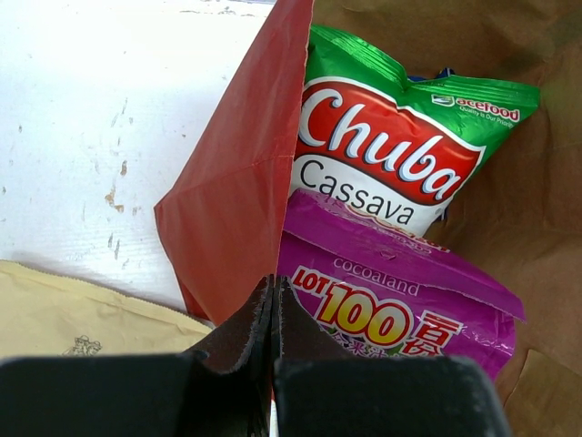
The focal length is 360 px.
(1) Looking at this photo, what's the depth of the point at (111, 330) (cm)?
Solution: 31.6 cm
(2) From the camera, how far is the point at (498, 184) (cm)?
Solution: 28.7 cm
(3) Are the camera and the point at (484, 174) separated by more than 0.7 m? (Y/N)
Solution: N
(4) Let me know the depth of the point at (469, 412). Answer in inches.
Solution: 1.2 in
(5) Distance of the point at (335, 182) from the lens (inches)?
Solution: 9.5 in
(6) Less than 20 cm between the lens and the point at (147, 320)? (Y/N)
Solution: N
